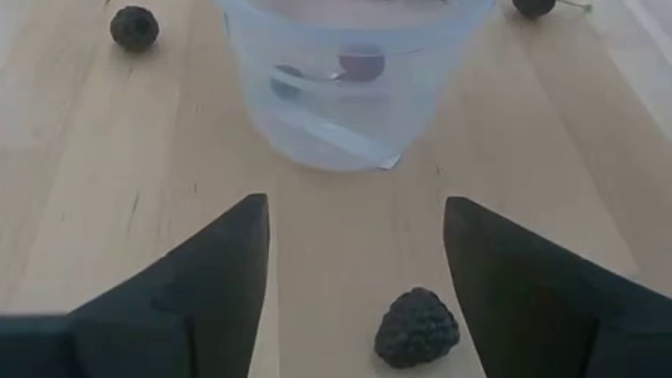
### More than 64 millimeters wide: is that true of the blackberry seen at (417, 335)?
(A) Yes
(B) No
(B)

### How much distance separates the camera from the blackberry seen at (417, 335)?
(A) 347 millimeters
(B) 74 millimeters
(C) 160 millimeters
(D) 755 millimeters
(C)

